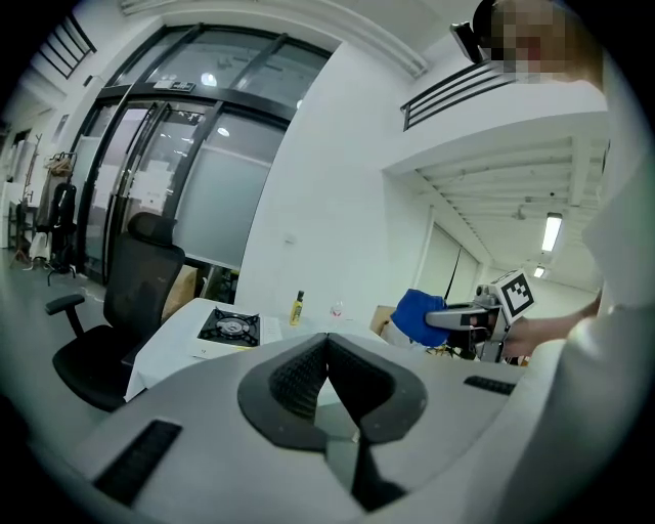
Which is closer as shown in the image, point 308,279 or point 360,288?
point 308,279

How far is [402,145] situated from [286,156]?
131.4 centimetres

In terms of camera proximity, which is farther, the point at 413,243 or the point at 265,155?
the point at 413,243

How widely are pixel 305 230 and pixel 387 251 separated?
42.01 inches

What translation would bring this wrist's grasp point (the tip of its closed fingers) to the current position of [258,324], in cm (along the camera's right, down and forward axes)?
(-29.0, 21.9, 47.7)

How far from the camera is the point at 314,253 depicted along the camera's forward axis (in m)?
1.529

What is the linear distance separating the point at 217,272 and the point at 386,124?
10.145 feet

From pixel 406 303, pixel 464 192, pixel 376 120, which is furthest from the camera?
pixel 464 192

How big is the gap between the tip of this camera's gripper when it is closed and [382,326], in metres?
2.245

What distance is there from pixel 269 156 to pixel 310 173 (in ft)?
2.039

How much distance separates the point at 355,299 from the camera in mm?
1787

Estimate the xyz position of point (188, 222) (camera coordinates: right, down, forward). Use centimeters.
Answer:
(-149.5, -40.6, 133.3)

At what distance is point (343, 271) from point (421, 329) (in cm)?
143.4

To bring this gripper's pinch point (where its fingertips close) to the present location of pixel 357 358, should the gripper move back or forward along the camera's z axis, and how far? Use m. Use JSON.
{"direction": "back", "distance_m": 0.037}

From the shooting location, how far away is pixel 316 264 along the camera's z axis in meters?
1.551

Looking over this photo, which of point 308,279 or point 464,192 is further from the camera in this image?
point 464,192

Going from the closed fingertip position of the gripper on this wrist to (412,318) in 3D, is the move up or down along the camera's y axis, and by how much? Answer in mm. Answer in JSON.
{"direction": "down", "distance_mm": 56}

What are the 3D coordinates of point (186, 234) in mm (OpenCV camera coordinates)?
(-1526, -273, 1344)

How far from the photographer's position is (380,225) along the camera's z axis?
177.6cm

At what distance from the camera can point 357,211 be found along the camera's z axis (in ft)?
5.373

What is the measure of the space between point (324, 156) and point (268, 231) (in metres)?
0.961

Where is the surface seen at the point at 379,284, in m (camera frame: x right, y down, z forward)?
(0.674, 0.310, 1.897)

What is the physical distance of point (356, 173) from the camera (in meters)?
1.567

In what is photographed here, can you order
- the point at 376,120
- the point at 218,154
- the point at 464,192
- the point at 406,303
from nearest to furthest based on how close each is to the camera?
the point at 406,303, the point at 218,154, the point at 376,120, the point at 464,192

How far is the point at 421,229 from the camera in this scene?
209.7 centimetres

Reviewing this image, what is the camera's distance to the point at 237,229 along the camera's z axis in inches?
60.60

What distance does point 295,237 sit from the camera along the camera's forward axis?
1443mm
